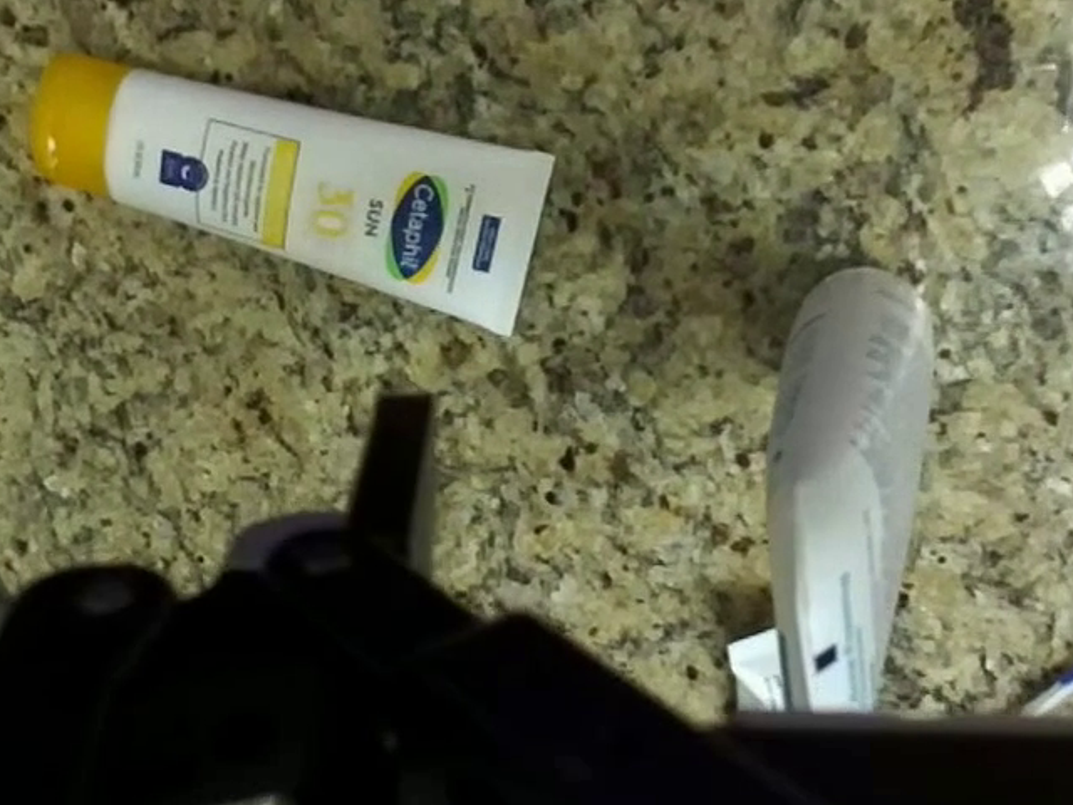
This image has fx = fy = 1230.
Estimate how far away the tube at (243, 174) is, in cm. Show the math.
Physical size ~ 16.1 cm
Edge pixels: (30, 122), (531, 246)
Size in pixels = sqrt((531 - 30)**2 + (246 - 122)**2) = 516 px
Depth = focal length * physical size / size in pixels = 1230 * 16.1 / 516 = 38.4 cm
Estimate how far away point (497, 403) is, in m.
0.401
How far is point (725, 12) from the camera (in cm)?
34.7
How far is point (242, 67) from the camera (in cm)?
39.4
